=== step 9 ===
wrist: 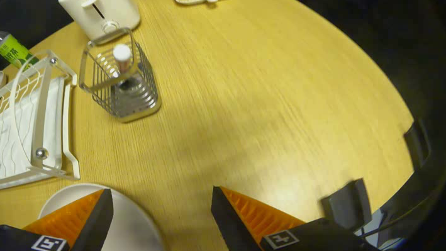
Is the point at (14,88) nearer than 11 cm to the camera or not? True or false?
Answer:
false
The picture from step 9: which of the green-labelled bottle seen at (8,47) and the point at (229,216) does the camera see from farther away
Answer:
the green-labelled bottle seen at (8,47)
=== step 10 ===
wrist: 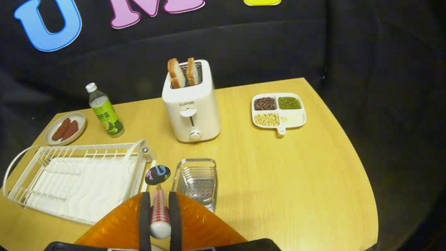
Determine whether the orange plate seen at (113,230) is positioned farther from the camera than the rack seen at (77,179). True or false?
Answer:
false
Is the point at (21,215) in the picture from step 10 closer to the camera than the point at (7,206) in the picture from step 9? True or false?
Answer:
false
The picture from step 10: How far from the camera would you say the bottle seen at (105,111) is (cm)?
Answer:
about 51.0 cm
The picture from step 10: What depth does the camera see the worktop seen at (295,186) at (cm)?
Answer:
about 39.7 cm
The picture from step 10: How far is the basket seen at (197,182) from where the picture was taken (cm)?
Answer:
about 41.0 cm
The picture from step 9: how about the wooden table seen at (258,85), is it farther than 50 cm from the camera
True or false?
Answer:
false
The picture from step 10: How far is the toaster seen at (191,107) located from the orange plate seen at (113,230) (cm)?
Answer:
about 38.5 cm
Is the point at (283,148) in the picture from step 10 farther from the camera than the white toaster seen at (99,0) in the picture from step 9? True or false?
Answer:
true
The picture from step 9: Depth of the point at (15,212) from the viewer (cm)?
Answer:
about 19.4 cm
